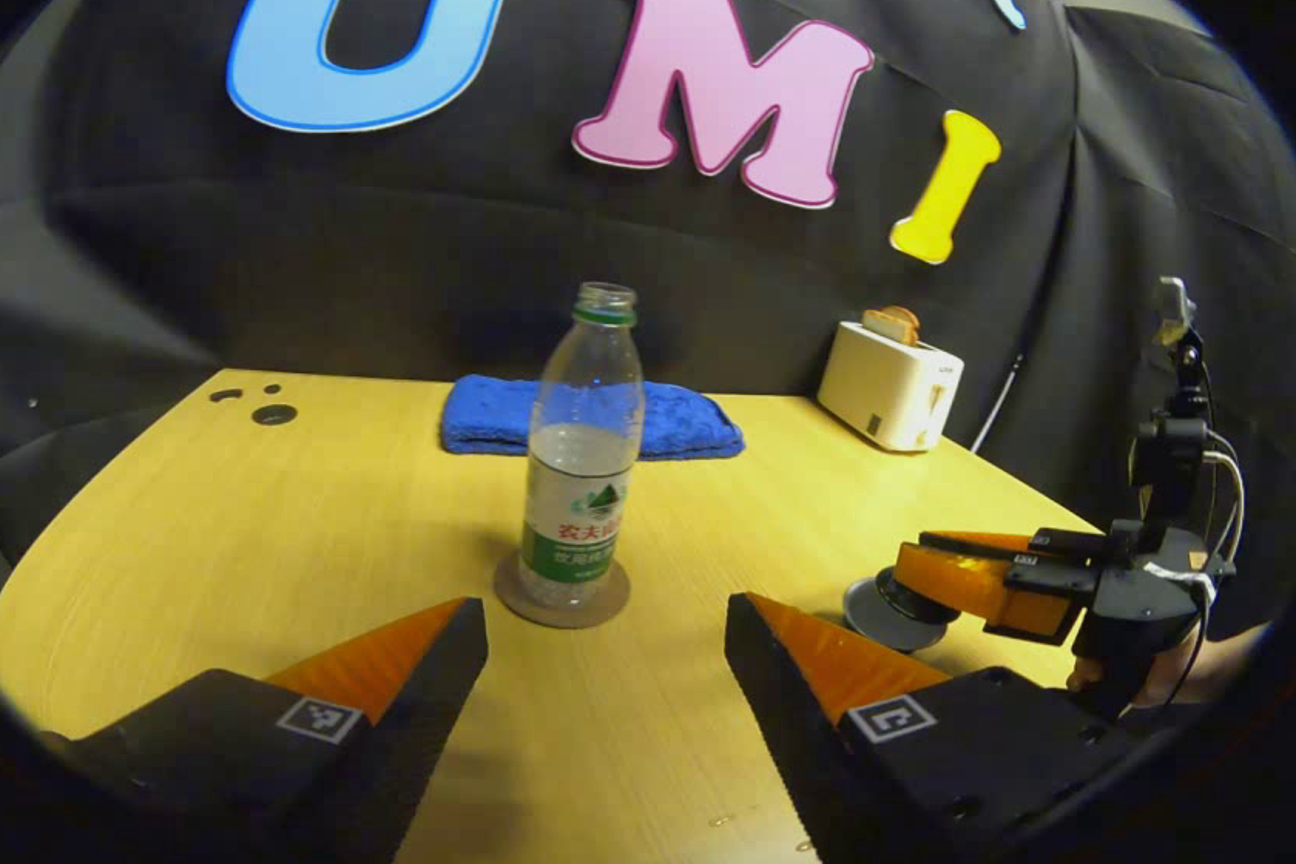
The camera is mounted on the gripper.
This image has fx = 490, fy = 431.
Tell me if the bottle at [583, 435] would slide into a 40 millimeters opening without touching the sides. no
